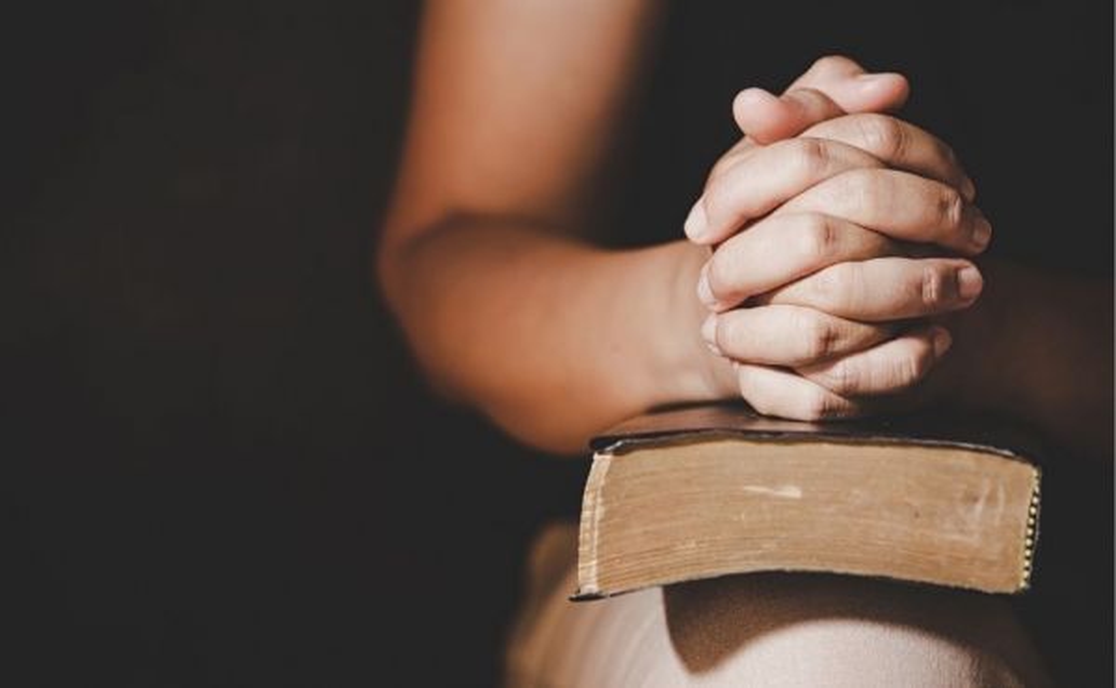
Checking: how far is the old book at (806, 502) from my camera right now? Answer: 0.493 meters
